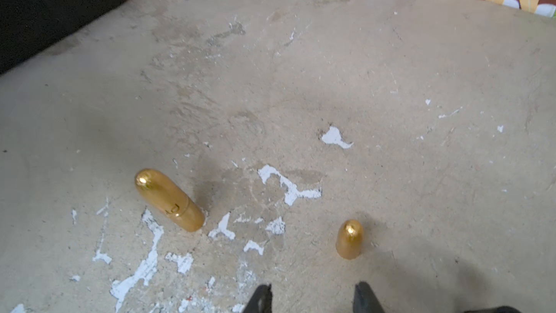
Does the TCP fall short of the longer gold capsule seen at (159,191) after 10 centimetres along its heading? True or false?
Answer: false
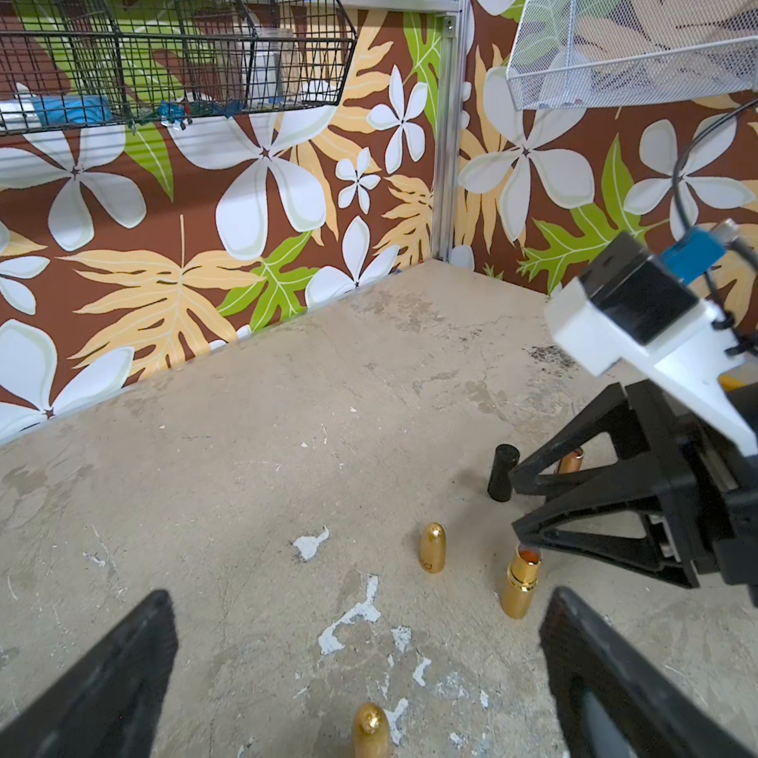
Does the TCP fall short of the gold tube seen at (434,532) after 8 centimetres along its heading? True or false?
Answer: true
